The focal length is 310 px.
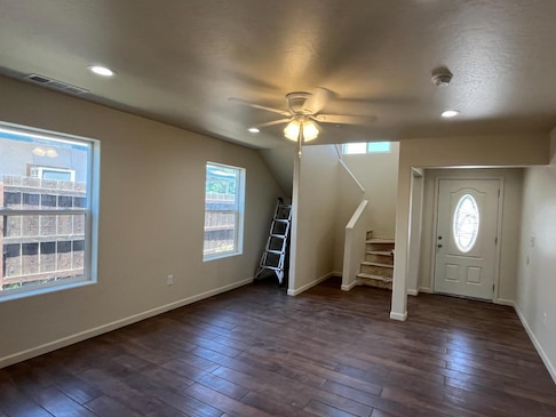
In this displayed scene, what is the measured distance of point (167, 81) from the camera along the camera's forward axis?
2.51m

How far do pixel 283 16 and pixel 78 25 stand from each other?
3.68ft

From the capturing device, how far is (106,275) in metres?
3.50

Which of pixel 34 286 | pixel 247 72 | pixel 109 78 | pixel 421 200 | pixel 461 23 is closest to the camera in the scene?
pixel 461 23

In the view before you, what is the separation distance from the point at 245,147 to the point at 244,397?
149 inches

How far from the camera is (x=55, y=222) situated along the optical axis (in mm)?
3192

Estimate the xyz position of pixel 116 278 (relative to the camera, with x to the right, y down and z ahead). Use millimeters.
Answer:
(-1739, 765, 3589)

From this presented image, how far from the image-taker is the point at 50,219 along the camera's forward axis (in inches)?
124

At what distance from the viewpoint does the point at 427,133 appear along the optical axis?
343 cm

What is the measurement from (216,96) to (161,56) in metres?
0.71

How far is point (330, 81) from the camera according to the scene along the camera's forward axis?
2171 millimetres

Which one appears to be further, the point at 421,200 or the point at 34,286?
the point at 421,200

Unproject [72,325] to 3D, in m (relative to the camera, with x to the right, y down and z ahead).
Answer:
(-1.97, 1.14, 3.24)

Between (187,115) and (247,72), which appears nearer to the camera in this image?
(247,72)

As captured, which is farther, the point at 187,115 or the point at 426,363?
the point at 187,115

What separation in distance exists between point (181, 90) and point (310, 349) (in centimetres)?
270

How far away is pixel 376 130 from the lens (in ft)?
11.4

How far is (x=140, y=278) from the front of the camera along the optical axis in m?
3.83

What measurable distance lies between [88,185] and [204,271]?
6.38 ft

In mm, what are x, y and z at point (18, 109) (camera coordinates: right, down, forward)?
(-2115, -824, 2828)

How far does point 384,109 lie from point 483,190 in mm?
3085

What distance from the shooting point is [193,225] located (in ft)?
14.7

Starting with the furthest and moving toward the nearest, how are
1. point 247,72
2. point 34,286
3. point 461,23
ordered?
1. point 34,286
2. point 247,72
3. point 461,23
